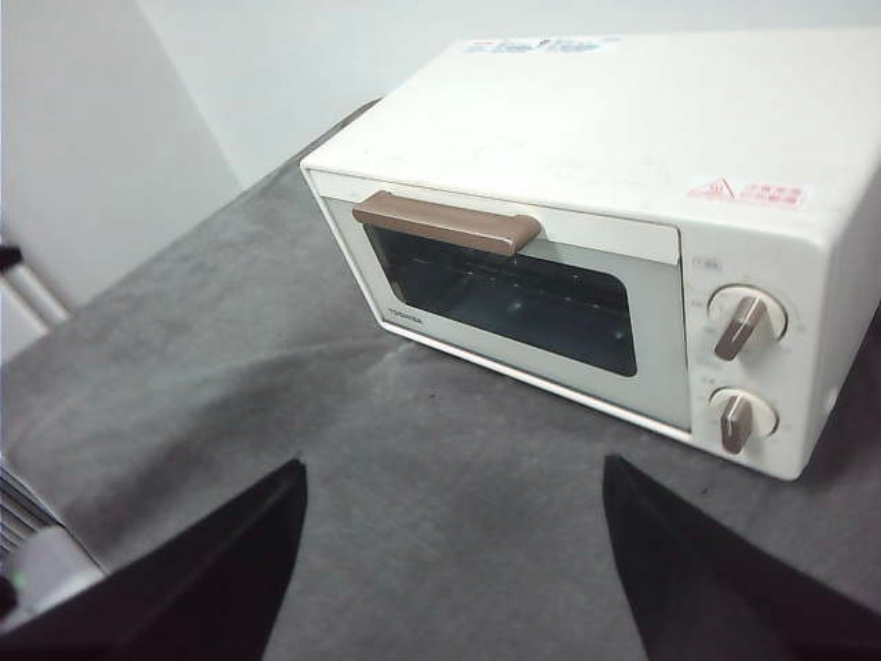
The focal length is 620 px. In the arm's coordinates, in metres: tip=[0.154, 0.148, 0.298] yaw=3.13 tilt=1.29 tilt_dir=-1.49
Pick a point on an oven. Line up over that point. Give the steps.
Oven: at (618, 137)
Where the gripper would land: below the image
Error right in the image ≈ 0.080 m
Error up in the image ≈ 0.271 m
Image right, in the arm's axes = (cos(yaw), sin(yaw)) = (cos(3.13), sin(3.13)) = (-1.000, 0.012)
Image up, in the arm's axes = (-sin(yaw), cos(yaw)) = (-0.012, -1.000)
Move = error right × image right + error up × image up = 0.080 × (-1.000, 0.012) + 0.271 × (-0.012, -1.000) = (-0.083, -0.270) m
New position = tip + move = (0.154, 0.148) + (-0.083, -0.270) = (0.071, -0.122) m
Length of the move = √((-0.083)² + (-0.270)²) = 0.282 m
Lined up before the move (within 0.02 m)? 0.282 ≥ 0.02, so no
